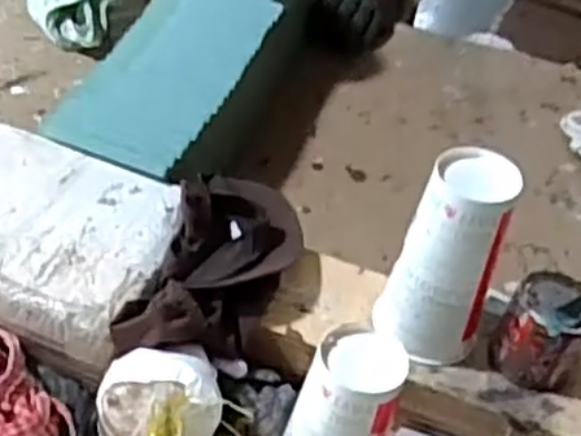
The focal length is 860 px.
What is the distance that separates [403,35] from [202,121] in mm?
501

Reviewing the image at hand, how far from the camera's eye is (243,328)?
0.72 metres

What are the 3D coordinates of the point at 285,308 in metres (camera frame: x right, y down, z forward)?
(-0.005, 0.080, 0.755)

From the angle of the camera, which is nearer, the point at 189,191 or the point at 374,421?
the point at 374,421

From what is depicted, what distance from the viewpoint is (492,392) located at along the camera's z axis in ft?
2.35

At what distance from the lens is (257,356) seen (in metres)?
0.72

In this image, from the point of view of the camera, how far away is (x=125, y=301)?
0.70m

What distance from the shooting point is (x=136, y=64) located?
3.229 ft

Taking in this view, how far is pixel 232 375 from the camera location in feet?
2.31

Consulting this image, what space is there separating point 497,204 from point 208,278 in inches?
9.65

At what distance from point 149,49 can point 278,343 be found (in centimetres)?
44.0

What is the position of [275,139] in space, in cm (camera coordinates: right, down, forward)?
(-2.0, -9.5, 105.3)

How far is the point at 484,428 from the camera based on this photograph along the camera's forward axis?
2.379ft

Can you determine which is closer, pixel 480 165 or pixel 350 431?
pixel 350 431

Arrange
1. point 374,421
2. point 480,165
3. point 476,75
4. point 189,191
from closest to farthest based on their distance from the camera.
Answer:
point 374,421
point 480,165
point 189,191
point 476,75

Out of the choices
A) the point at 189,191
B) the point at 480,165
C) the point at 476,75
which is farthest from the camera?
the point at 476,75

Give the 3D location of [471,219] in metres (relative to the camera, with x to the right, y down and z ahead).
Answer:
(0.128, 0.002, 0.635)

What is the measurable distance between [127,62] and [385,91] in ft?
1.18

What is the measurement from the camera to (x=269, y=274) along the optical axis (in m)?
0.74

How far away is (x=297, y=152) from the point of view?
3.462 feet

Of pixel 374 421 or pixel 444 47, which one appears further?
pixel 444 47

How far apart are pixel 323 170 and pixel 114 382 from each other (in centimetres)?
47.6

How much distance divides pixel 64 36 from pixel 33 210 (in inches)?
17.51
